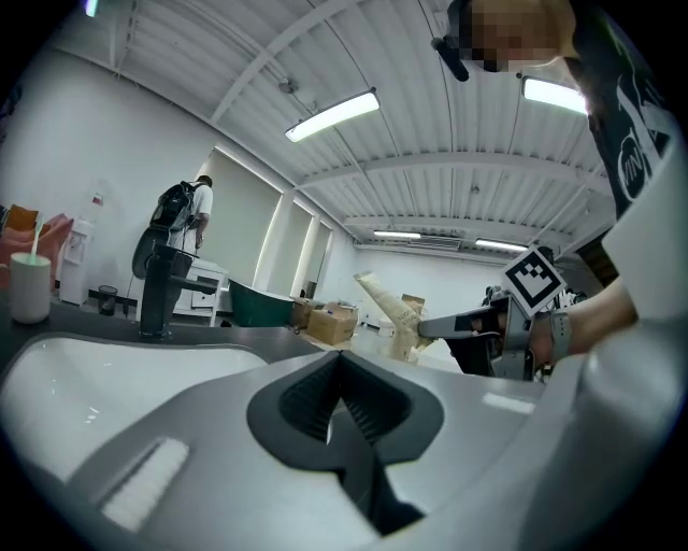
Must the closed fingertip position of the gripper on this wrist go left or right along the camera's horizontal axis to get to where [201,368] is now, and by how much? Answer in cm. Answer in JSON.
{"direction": "left", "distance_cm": 27.2}

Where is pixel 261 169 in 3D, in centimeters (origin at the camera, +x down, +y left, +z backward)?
(-187.4, 140.9, -254.9)

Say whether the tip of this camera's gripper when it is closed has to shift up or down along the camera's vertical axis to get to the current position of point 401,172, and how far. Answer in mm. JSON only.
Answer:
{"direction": "up", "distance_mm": 1630}

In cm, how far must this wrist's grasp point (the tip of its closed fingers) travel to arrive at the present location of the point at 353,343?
314.8

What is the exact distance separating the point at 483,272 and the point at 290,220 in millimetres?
5033

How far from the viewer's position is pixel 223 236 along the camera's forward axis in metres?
2.30

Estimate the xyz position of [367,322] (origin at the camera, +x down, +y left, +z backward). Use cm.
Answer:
(161.1, -90.2, -491.1)

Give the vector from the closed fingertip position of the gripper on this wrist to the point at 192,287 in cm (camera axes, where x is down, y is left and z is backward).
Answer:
(-1.6, 33.0, -17.8)

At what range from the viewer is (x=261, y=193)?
2.73m

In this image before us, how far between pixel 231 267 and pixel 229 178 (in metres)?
1.51

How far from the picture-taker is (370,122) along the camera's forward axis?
1.53m

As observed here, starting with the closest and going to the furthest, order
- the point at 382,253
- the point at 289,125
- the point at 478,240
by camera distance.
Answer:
the point at 289,125 → the point at 478,240 → the point at 382,253

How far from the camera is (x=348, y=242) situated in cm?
503.3

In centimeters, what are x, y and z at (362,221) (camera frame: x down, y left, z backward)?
(-130.8, -64.2, -412.0)

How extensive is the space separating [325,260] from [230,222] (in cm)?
263.3

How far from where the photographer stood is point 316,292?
14.713 feet

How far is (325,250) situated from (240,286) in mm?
2788

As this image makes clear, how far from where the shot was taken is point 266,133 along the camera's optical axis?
1.94 meters

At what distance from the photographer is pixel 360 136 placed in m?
1.78

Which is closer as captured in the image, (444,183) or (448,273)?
(444,183)

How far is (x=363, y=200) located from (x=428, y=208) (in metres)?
1.38

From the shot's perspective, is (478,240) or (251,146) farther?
(478,240)

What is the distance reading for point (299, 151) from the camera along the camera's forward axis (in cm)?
228.1

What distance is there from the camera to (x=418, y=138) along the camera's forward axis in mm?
1561

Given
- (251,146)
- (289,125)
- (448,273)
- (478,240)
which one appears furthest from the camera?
(448,273)

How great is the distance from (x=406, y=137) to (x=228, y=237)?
3014 millimetres
